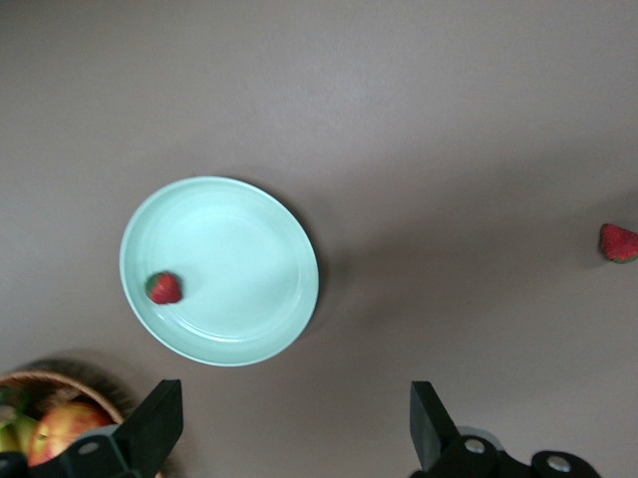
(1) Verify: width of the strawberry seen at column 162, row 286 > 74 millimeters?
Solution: no
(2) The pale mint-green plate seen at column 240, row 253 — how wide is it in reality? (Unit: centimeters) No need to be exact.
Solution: Approximately 20 centimeters.
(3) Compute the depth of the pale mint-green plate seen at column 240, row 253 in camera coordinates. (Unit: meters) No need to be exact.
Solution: Approximately 0.39 meters.
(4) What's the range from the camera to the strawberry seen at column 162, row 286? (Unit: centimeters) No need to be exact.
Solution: 38 centimeters from the camera.
